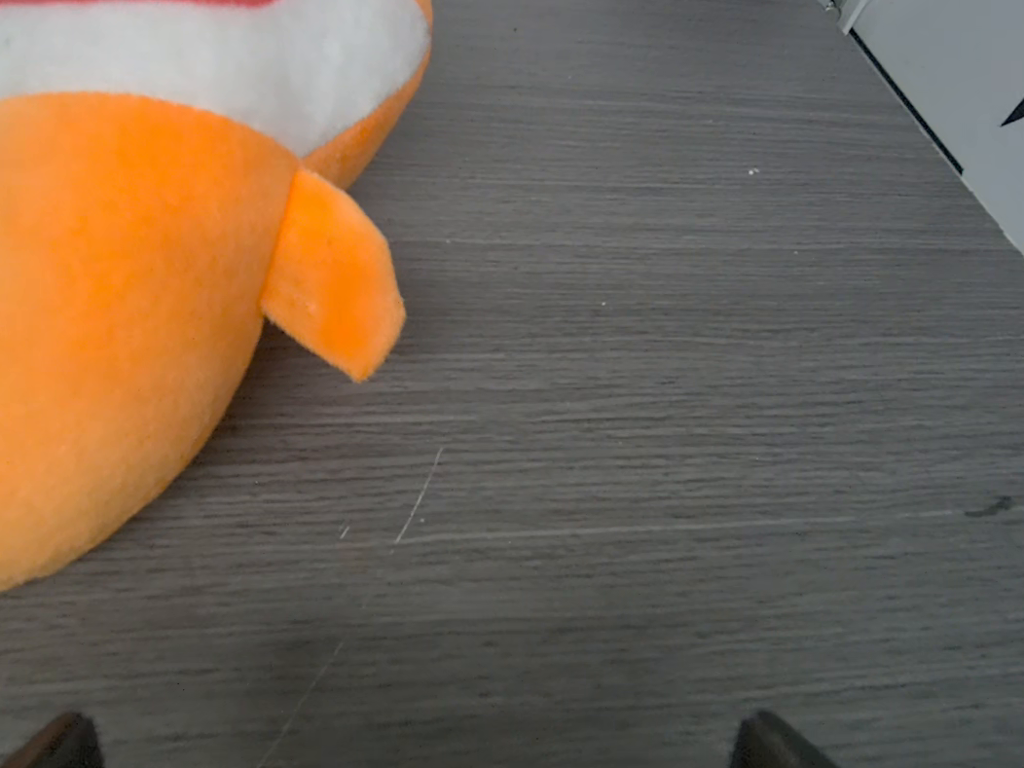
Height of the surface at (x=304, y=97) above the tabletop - 0.066 meters
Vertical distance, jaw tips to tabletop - 0.045 meters
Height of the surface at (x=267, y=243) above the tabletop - 0.051 meters
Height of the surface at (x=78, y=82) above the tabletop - 0.076 meters
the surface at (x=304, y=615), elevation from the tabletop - 0.000 meters
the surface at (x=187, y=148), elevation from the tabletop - 0.069 meters
